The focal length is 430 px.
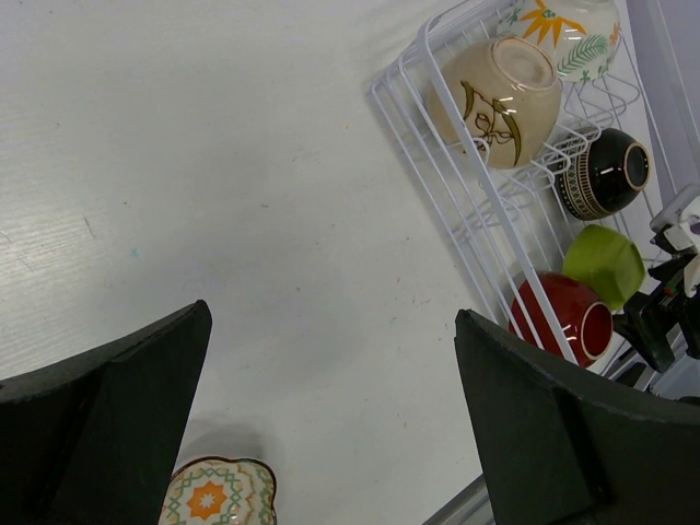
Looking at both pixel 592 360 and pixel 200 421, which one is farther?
pixel 592 360

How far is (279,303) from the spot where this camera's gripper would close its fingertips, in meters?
0.217

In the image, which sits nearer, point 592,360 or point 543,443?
point 543,443

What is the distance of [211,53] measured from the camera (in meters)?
0.328

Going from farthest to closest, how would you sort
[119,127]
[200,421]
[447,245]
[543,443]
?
[447,245] > [200,421] > [119,127] > [543,443]

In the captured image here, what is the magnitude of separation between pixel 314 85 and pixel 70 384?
1.122 feet

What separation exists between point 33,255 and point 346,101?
27.1 centimetres

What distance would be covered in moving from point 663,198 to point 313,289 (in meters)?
0.598

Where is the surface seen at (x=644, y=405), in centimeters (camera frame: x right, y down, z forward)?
(4.8, 2.3, 6.8)

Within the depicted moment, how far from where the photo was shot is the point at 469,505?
0.467 m

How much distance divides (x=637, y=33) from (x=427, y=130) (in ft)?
1.464

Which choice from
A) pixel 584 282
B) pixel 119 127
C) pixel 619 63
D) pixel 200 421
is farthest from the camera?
pixel 619 63

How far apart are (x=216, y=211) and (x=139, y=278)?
0.075m

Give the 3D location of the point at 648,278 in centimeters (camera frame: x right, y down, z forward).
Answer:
(41.7, 1.8, 59.0)

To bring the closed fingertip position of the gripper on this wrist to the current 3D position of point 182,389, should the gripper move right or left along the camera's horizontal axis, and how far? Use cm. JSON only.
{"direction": "left", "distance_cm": 4.3}

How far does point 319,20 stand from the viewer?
0.371 metres

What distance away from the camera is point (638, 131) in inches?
24.09

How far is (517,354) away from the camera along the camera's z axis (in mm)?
99

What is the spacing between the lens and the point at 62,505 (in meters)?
0.077

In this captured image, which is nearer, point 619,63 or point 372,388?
point 372,388

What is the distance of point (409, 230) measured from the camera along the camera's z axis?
0.422 meters

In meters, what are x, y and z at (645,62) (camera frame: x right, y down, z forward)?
(0.441, -0.301, 0.628)

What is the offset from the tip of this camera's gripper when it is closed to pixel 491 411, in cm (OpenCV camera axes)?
(4.3, 2.1, -3.8)

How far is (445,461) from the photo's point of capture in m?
0.452

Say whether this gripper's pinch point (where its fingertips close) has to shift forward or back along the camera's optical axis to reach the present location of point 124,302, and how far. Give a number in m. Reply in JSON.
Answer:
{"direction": "forward", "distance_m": 0.155}

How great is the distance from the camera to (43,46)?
0.278 meters

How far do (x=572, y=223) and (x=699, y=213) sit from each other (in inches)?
8.40
